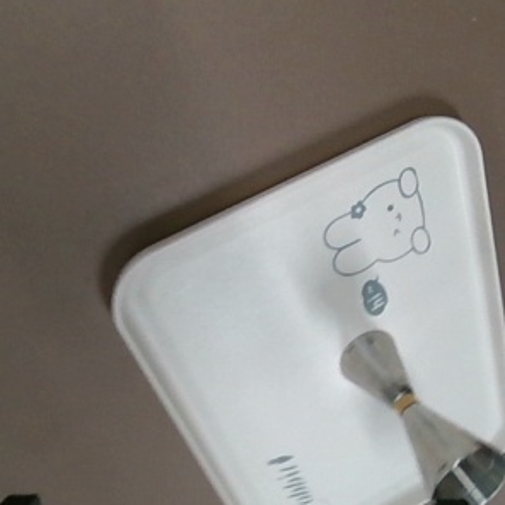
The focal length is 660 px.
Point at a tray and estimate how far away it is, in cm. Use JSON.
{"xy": [222, 331], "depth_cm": 37.7}
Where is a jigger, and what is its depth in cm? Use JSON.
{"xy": [418, 417], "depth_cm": 37.4}
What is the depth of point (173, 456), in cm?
41.5
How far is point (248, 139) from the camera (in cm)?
32.6
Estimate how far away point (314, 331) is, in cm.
40.3
